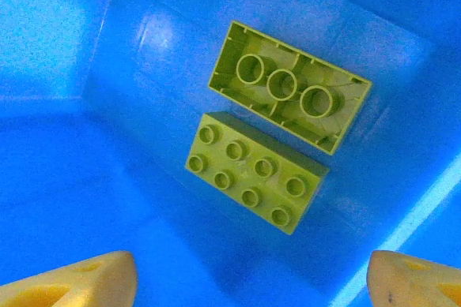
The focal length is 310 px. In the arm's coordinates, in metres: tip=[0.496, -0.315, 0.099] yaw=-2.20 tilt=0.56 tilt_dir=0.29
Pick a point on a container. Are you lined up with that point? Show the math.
Container: pixel (63, 158)
Spot straight below the gripper: (299, 218)
Error right in the image ≈ -0.119 m
Error up in the image ≈ 0.024 m
Image right, in the arm's axes = (cos(yaw), sin(yaw)) = (cos(-2.20), sin(-2.20)) = (-0.589, -0.808)
Image up, in the arm's axes = (-sin(yaw), cos(yaw)) = (0.808, -0.589)
Move = error right × image right + error up × image up = -0.119 × (-0.589, -0.808) + 0.024 × (0.808, -0.589) = (0.089, 0.082) m
Target = tip + move = (0.496, -0.315) + (0.089, 0.082) = (0.585, -0.233) m
Length of the move = √(0.089² + 0.082²) = 0.121 m
Lined up (within 0.02 m)? 0.121 ≥ 0.02, so no
